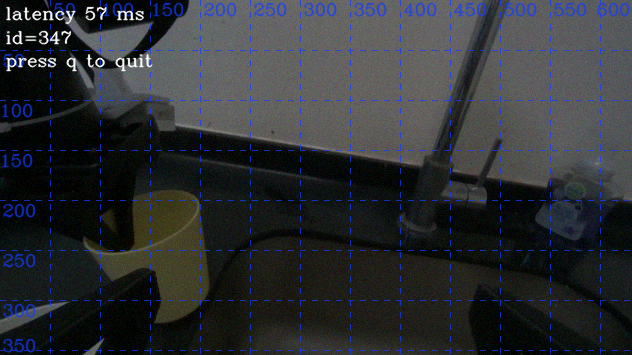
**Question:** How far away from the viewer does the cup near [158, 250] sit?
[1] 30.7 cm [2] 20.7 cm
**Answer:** 2

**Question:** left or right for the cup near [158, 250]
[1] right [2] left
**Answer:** 2

